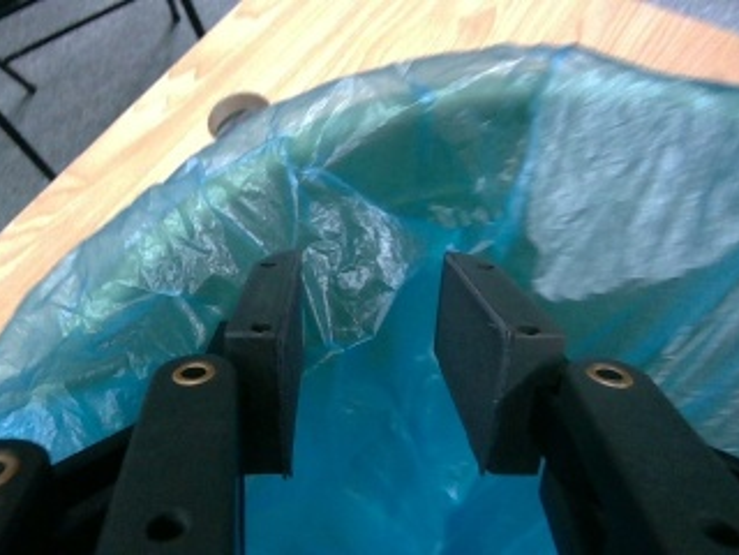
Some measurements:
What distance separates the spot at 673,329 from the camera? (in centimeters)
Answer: The spot at 673,329 sits about 11.5 cm away.
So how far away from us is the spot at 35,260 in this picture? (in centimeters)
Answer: 32.6 cm, roughly.
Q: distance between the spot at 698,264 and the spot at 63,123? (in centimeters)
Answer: roughly 137.8 cm
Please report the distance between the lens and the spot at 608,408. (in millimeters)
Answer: Estimated at 63 mm.
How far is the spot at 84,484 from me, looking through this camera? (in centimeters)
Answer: Somewhere near 6.3 cm.
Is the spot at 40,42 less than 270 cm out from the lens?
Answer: Yes
